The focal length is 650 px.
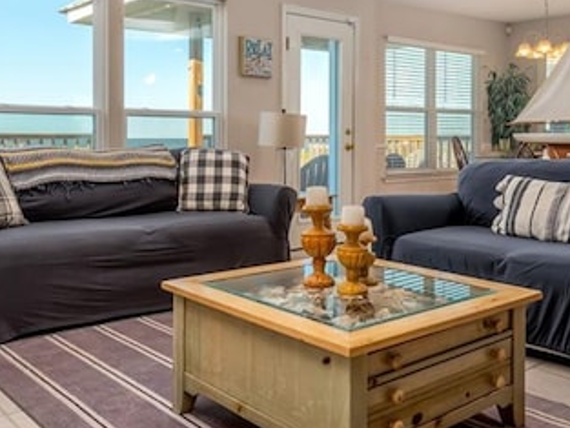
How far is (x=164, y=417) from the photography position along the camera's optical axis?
2.26 meters

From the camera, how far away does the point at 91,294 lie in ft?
10.8

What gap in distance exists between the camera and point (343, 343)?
1.64 m

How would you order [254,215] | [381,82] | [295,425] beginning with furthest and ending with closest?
[381,82]
[254,215]
[295,425]

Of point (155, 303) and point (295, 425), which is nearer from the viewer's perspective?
point (295, 425)

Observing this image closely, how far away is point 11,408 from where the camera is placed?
2.33 meters

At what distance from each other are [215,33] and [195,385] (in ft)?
10.9

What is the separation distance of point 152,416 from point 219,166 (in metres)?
2.15

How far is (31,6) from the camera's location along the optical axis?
404 centimetres

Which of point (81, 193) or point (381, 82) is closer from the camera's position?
point (81, 193)

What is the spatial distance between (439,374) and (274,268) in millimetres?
842

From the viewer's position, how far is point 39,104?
162 inches

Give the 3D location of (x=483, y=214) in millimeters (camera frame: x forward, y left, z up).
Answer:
(3635, -1091, 8)

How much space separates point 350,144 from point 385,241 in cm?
258

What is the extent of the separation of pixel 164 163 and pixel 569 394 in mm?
2661

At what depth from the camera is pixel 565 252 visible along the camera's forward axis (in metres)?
2.80

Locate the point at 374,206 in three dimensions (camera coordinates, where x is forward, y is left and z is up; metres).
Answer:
(3.44, -0.46, 0.04)

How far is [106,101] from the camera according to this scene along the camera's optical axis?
4348 mm

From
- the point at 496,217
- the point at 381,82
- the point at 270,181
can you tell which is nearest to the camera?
the point at 496,217

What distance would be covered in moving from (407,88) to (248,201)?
131 inches

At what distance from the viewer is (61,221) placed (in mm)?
3661

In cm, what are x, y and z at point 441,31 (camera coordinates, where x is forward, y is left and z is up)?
(716, -175, 204)

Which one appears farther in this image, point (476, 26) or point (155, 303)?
point (476, 26)
